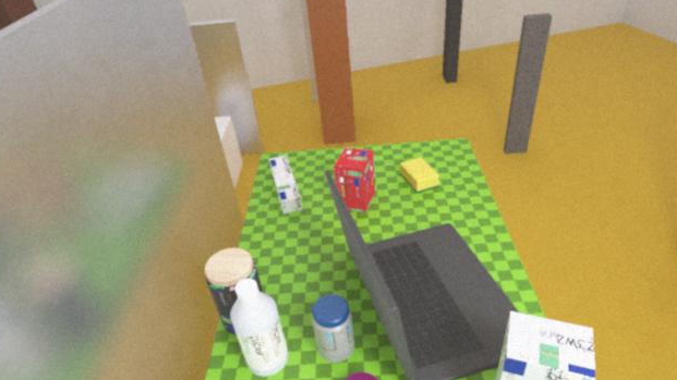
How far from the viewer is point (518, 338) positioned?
55.6 centimetres

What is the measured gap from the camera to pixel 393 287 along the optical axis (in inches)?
32.69

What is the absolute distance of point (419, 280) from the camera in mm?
841

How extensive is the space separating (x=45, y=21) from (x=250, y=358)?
533 mm

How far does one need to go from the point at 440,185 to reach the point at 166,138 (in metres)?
0.610

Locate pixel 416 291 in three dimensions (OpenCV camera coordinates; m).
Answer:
(0.140, 0.180, 0.819)

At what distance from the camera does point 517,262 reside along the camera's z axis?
871 millimetres

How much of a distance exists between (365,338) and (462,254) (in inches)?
10.18

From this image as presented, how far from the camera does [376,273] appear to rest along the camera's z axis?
0.600m

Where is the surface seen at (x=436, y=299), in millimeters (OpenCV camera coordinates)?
(171, 192, 801)

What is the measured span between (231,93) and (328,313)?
2.251 meters

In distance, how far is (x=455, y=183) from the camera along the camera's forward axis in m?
1.091

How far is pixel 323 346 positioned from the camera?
0.709 metres

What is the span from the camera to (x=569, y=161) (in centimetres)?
258.8

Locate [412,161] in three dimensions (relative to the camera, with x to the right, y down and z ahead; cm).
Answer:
(17.8, -6.7, 111.8)

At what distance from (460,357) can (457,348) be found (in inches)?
0.60

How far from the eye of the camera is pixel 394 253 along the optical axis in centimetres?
90.3

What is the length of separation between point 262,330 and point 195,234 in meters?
0.432
